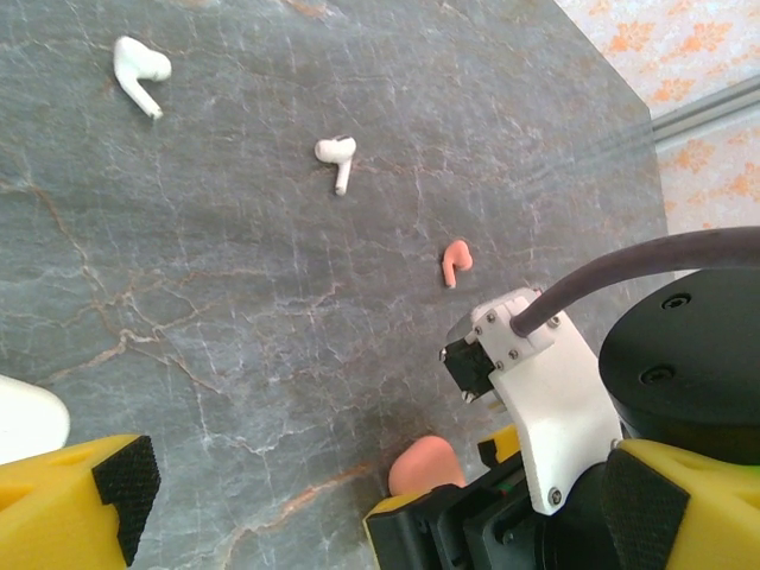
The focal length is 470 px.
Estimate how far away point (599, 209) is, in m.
0.507
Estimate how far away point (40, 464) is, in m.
0.078
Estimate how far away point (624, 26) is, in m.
0.578
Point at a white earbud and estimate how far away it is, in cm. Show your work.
Position in the image: (135, 62)
Edges: (126, 91), (162, 55)
Size in the image = sqrt((162 - 126)^2 + (91 - 55)^2) = 51 px
Physical size ≈ 2.3 cm
Distance from the camera = focal length * physical size / size in the image = 470 * 2.3 / 51 = 21.2 cm
